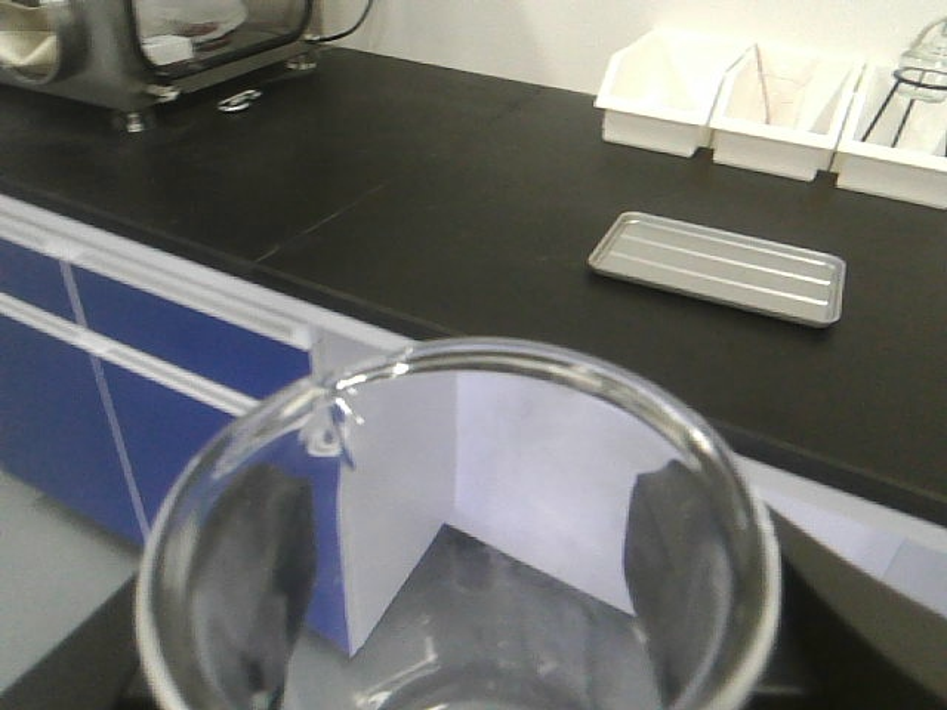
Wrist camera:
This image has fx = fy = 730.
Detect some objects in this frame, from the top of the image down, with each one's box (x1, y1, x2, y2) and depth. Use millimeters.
- stainless steel oven: [0, 0, 320, 130], 959 mm
- white plastic bin: [595, 30, 752, 157], 1175 mm
- white plastic bin: [710, 44, 861, 180], 1053 mm
- small metal object: [286, 50, 318, 71], 1308 mm
- white plastic bin: [833, 67, 947, 209], 888 mm
- small metal object: [145, 84, 182, 104], 1015 mm
- small metal object: [218, 89, 262, 112], 1141 mm
- small metal object: [123, 111, 149, 133], 1025 mm
- silver metal tray: [589, 212, 845, 327], 742 mm

